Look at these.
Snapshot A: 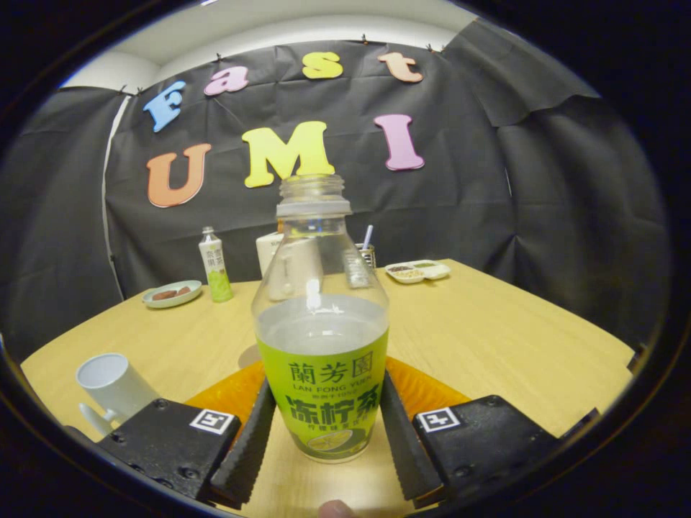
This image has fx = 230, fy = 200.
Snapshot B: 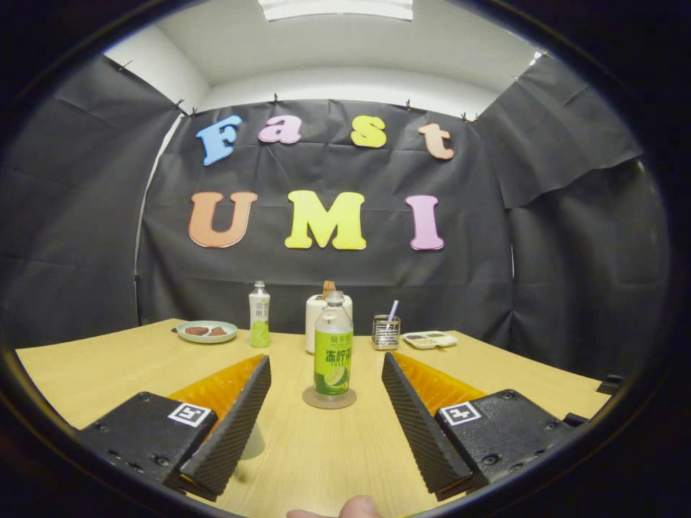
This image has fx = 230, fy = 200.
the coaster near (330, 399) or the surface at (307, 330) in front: coaster near (330, 399)
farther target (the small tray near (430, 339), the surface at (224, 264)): surface at (224, 264)
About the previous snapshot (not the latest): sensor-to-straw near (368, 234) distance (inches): 25.6
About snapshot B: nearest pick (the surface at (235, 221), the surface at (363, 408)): surface at (363, 408)
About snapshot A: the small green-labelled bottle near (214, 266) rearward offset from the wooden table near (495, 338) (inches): 10.5
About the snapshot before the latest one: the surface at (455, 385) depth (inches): 7.6
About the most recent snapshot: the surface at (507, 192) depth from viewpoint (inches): 36.7
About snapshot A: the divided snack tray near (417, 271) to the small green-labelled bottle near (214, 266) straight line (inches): 21.0
